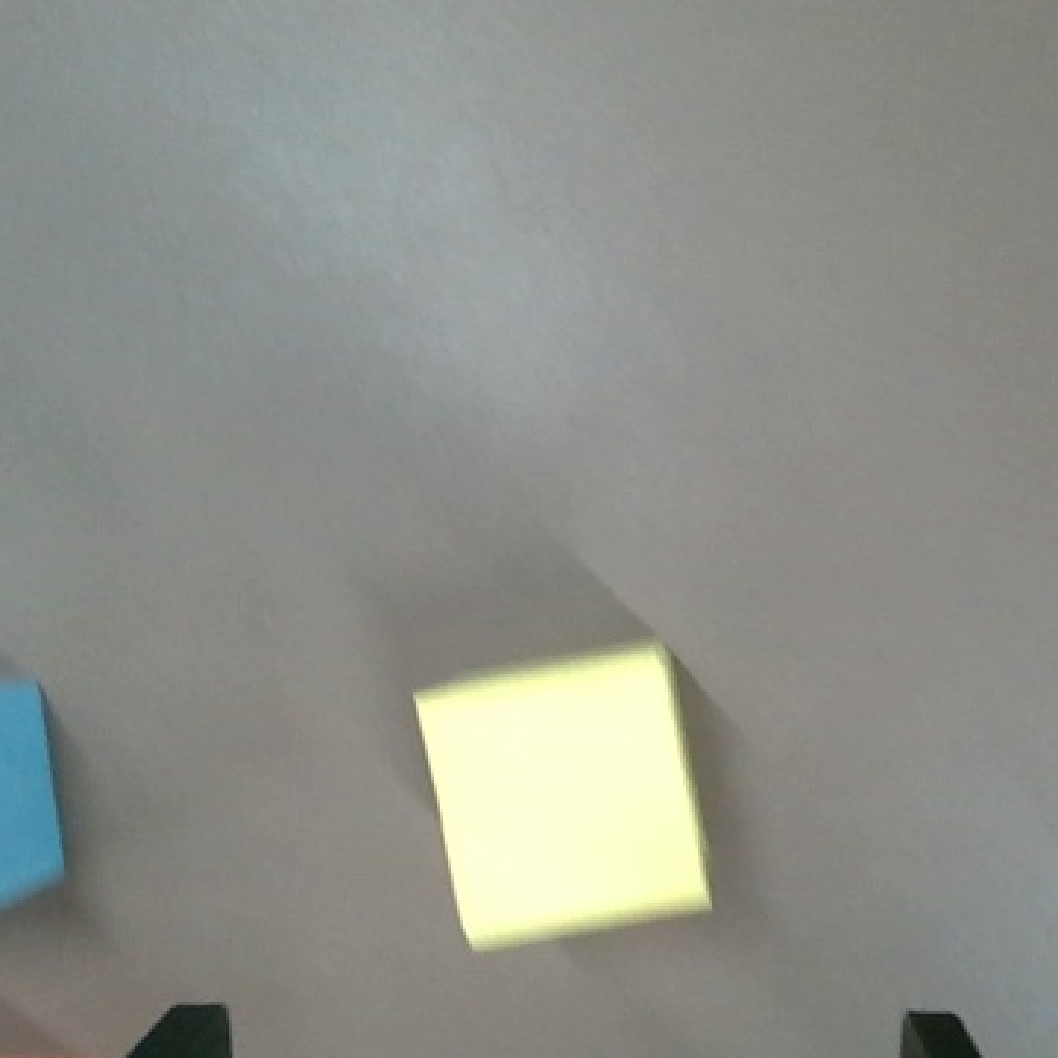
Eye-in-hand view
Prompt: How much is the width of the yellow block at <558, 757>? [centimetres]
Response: 6.0 centimetres

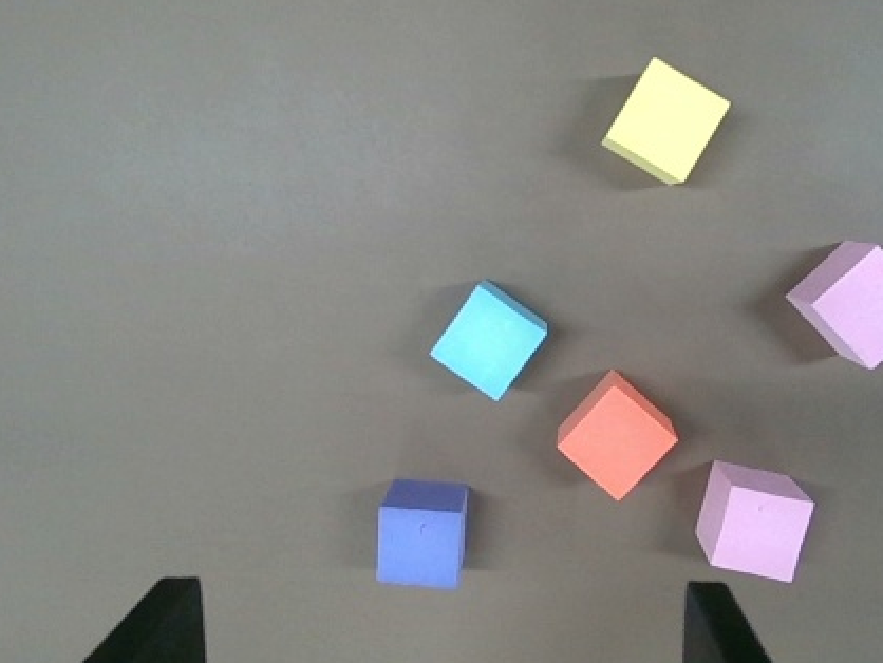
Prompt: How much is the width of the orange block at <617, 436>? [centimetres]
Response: 6.7 centimetres

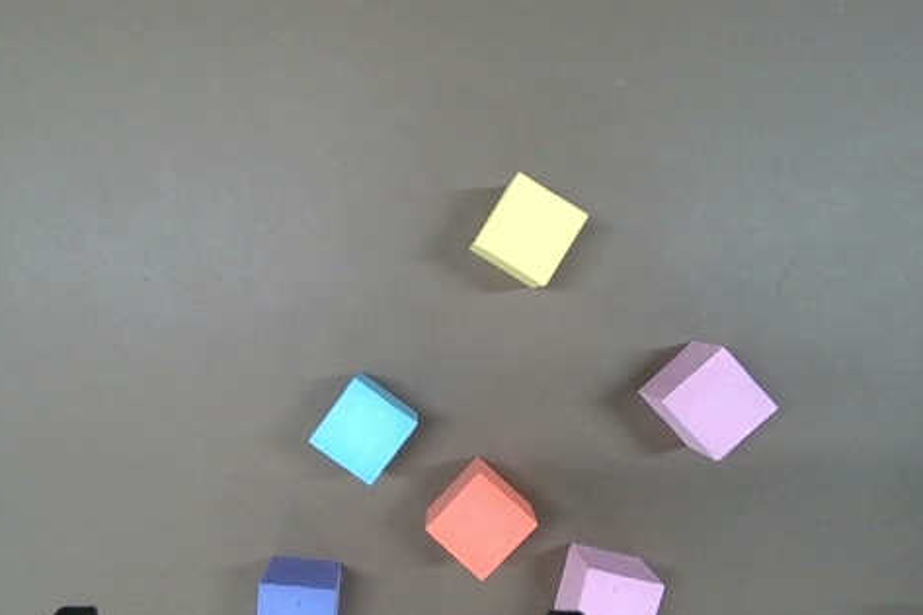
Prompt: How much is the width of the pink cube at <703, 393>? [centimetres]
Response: 8.0 centimetres

